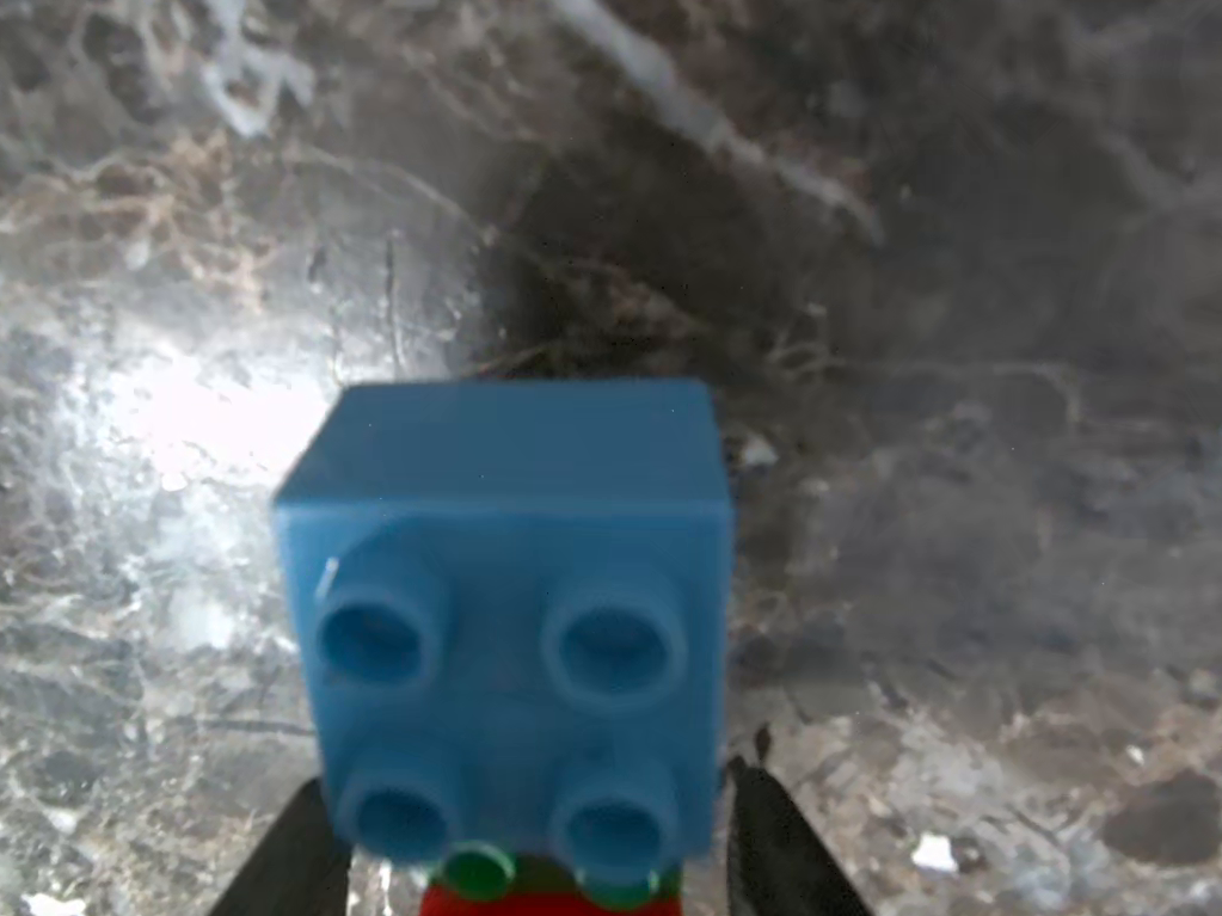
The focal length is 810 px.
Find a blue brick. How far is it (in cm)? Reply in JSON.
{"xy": [499, 523], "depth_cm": 5.4}
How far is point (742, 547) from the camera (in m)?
0.099
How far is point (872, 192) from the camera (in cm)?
8.1
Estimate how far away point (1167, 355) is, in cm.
8.5
